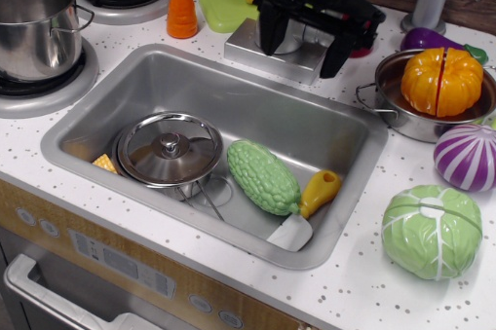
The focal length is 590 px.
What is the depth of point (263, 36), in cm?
48.9
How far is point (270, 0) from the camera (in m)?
0.463
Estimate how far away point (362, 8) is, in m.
0.440
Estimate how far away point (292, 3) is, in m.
0.467
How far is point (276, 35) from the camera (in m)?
0.497
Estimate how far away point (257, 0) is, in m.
0.478
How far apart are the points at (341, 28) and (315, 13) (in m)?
0.025
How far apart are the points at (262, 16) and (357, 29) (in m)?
0.075
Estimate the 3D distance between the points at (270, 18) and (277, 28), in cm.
2.1
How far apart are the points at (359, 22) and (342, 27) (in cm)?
1.3
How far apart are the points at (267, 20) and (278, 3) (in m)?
0.016
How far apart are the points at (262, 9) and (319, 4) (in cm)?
4.8
